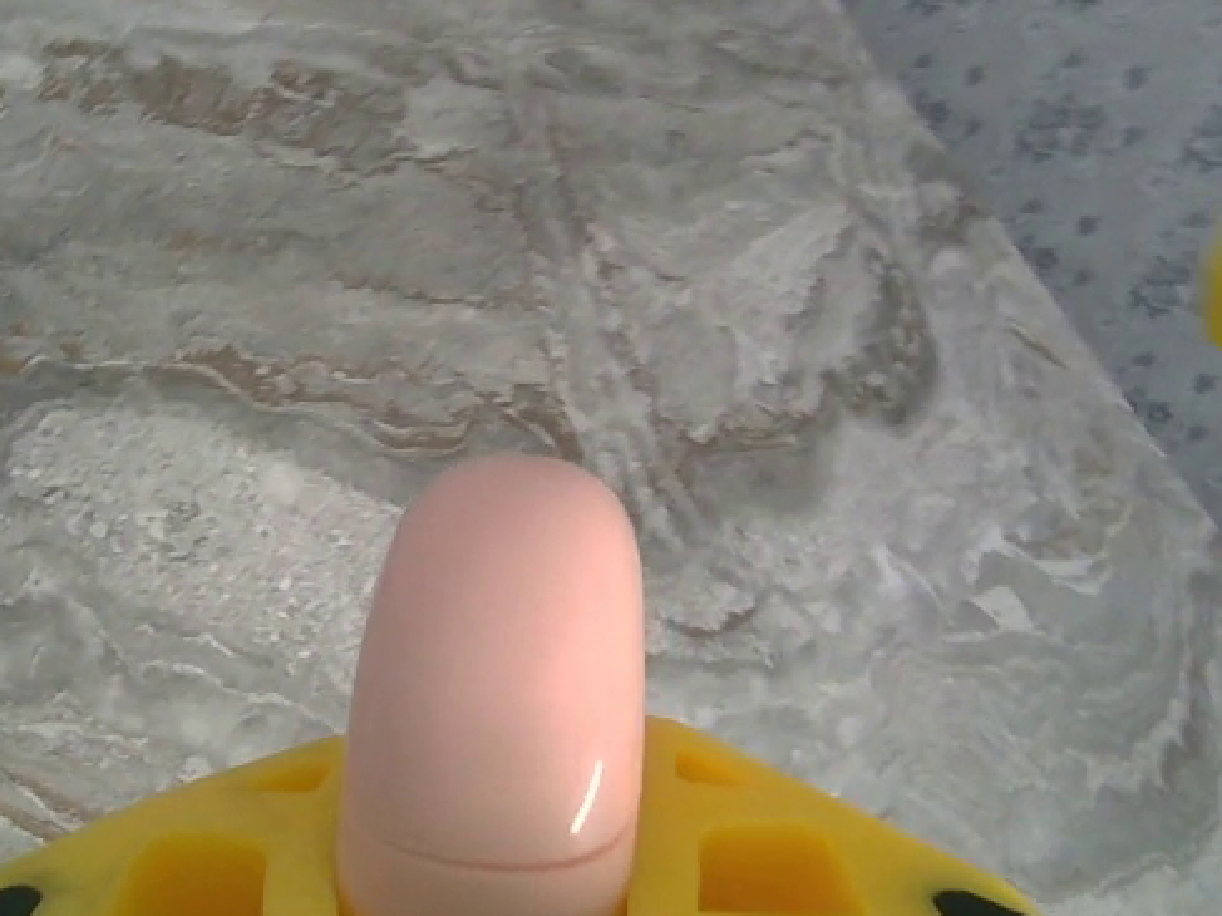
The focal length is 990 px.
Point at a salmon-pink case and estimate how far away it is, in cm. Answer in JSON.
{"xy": [493, 681], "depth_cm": 6.1}
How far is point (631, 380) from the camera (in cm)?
34.0
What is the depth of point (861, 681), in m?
0.33
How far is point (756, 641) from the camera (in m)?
0.32
